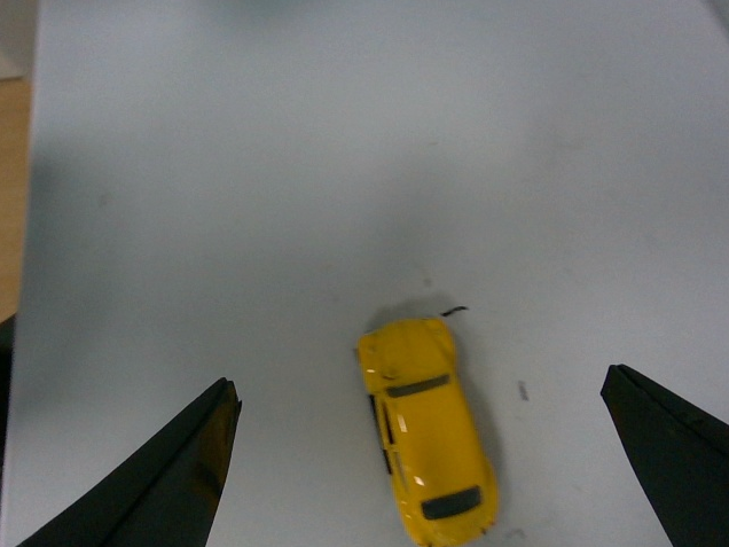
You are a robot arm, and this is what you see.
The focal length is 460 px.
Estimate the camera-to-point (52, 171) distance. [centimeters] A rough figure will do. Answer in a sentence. Looking through the camera, point (52, 171) is about 27 centimetres away.
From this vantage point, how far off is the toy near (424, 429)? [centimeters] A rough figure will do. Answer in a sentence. Along the camera's viewing axis, the toy near (424, 429) is 19 centimetres out.
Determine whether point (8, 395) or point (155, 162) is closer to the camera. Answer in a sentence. Of point (8, 395) and point (155, 162), the camera is closer to point (8, 395).
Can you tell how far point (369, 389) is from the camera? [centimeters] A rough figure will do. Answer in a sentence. Seen from the camera, point (369, 389) lies at a depth of 21 centimetres.
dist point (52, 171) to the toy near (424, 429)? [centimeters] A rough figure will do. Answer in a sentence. In the real scene, point (52, 171) and the toy near (424, 429) are separated by 26 centimetres, point to point.
